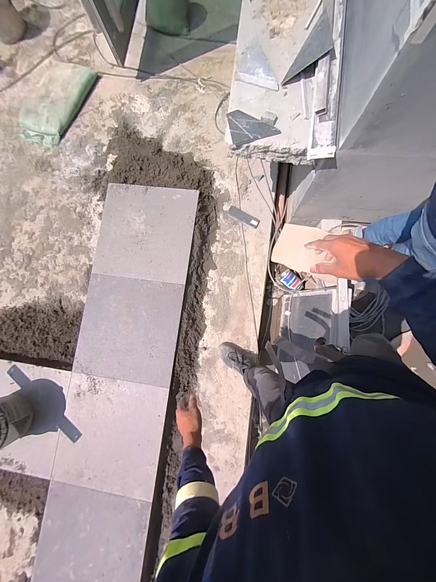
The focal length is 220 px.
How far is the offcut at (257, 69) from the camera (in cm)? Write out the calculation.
Edges: (257, 43), (257, 86)
Real span ≈ 18.8 cm
Span in pixels = 86 - 43 = 43 px
Distance = focal length × real span / span in pixels = 220 × 18.8 / 43 = 96.2 cm
